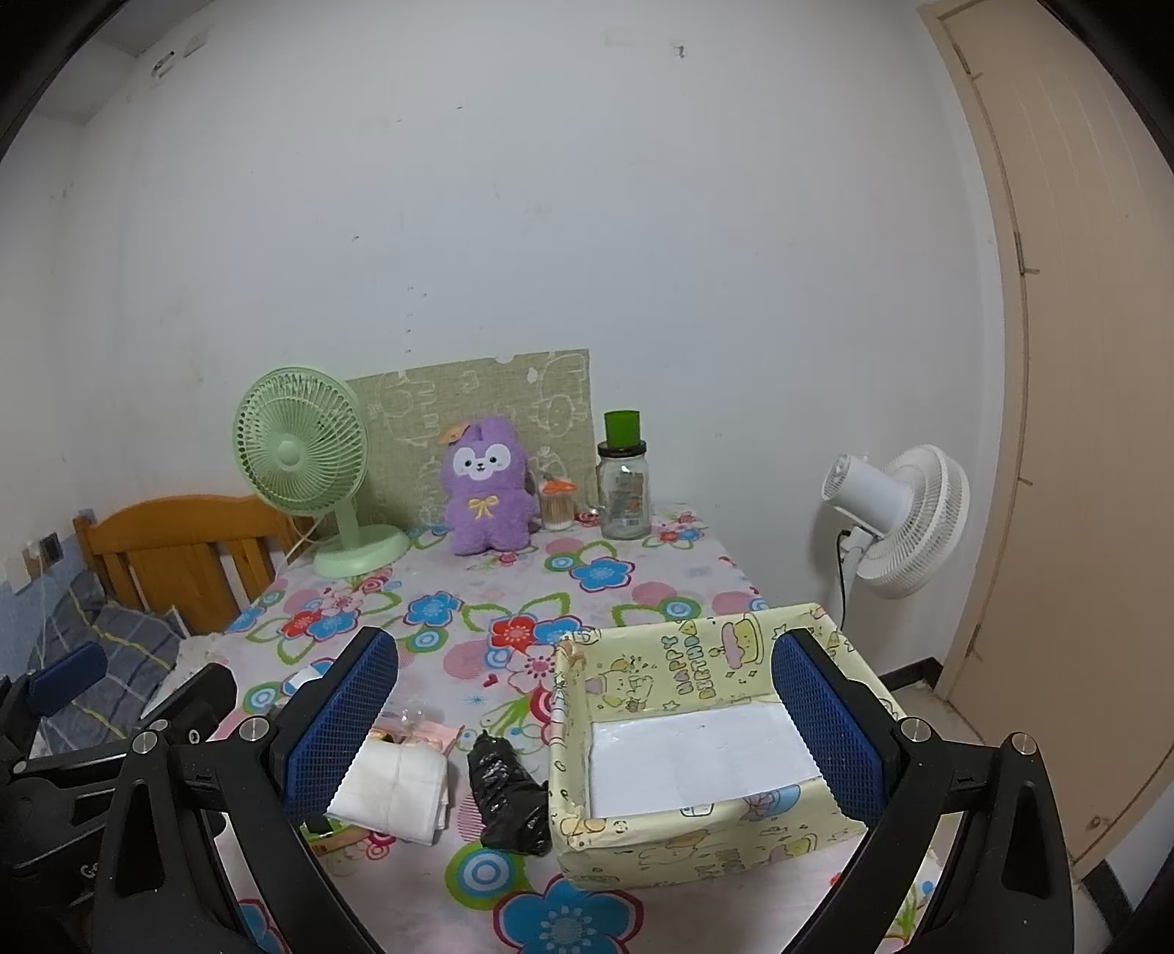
Q1. From the yellow cartoon-print box at column 658, row 671, is the white floor fan down or up in the frame?
A1. up

Q2. If the yellow cartoon-print box at column 658, row 671 marks the destination, how far should the purple plush toy at column 491, row 508 travel left/right, up/down and forward/back as the camera sees it? In mm, please.
A2. right: 192; down: 114; back: 355

Q3. To end up at the yellow cartoon-print box at column 658, row 671, does the cloth at column 475, row 627 have to move farther from the camera or closer to it?
A3. closer

Q4. left or right: which way should the white floor fan move to be centred horizontally in the shot?
A4. left

Q5. Someone wants to drag the cloth at column 475, row 627 to the white floor fan. Do they drag it right or left in the picture?
A5. right

Q6. in terms of distance from the camera, is the white floor fan farther or closer than the yellow cartoon-print box at column 658, row 671?
A6. farther

Q7. Is the gripper opening of 60 millimeters too narrow to fit around the purple plush toy? Reply YES or NO.
A7. YES

